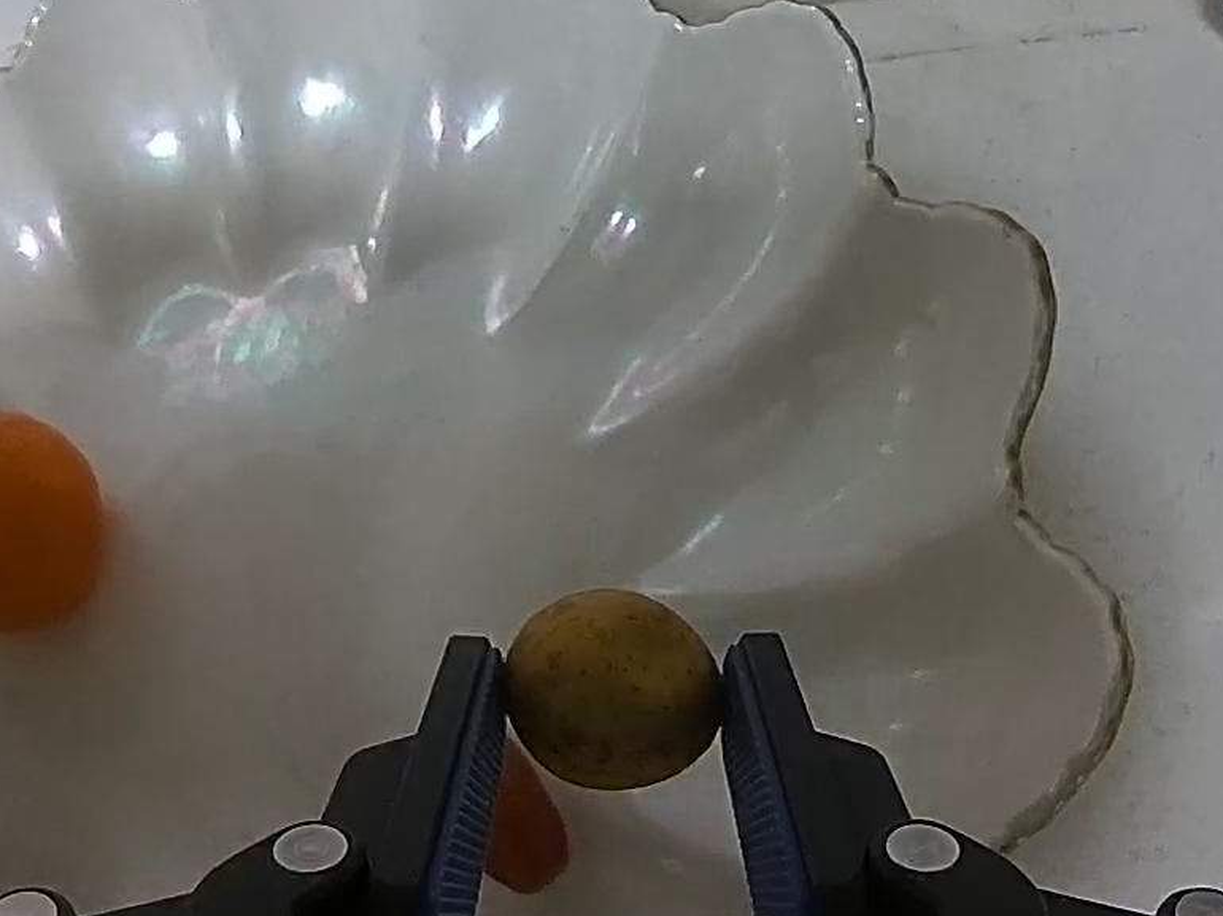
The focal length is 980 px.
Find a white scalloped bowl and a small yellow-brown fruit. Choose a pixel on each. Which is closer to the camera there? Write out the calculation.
White scalloped bowl: at (424, 300), depth ≈ 21.6 cm
Small yellow-brown fruit: at (610, 680), depth ≈ 11.3 cm
Comparison: 11.3 < 21.6
Answer: small yellow-brown fruit
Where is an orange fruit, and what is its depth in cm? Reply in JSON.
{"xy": [2, 508], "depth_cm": 16.1}
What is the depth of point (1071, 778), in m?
0.100
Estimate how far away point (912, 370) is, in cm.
15.0
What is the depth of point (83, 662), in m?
0.177
